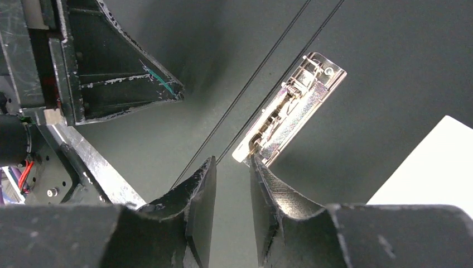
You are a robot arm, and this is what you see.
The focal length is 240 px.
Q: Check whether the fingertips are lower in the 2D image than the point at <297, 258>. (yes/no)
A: No
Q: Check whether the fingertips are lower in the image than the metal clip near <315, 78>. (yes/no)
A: Yes
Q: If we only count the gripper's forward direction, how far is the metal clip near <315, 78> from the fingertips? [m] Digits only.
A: 0.060
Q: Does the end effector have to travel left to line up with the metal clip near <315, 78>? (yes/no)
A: No
